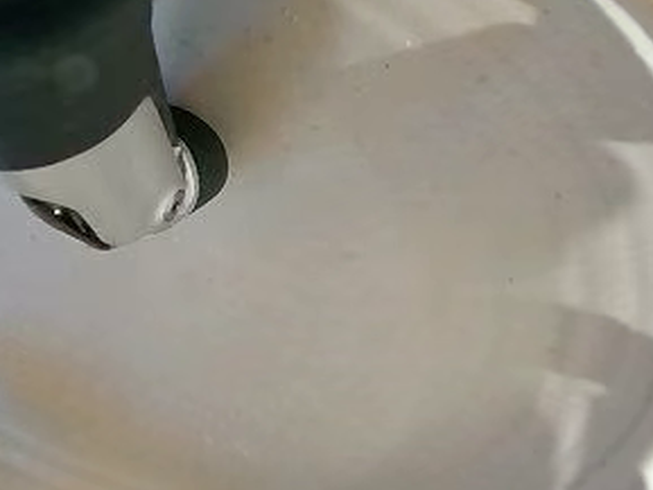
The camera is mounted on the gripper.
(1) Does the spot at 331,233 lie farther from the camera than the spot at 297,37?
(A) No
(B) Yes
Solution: B
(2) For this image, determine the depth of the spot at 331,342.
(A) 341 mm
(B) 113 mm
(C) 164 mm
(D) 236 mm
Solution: C
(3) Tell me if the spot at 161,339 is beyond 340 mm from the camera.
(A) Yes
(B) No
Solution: B
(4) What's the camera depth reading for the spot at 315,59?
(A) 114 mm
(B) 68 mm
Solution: A
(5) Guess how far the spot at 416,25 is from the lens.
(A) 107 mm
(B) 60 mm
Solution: A
